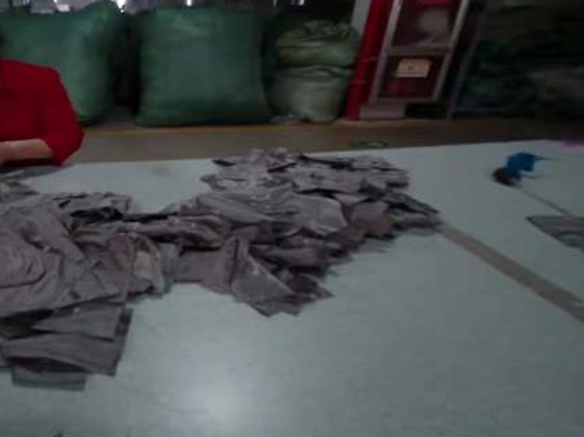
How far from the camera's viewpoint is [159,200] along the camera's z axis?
0.928 m

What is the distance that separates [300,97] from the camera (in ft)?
16.607

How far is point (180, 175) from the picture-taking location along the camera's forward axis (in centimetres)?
107.7

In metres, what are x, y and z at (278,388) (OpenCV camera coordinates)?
(-0.023, 0.235, 0.521)

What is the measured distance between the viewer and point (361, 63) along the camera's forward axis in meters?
5.107

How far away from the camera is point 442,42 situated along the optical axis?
5.527m

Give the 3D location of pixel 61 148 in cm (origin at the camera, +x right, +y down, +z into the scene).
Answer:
(-60.3, -23.6, 100.4)

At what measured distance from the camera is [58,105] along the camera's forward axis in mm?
989

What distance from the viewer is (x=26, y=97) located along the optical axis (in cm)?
90.0

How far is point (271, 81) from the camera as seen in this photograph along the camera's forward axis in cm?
512.0

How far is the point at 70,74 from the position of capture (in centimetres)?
378.0
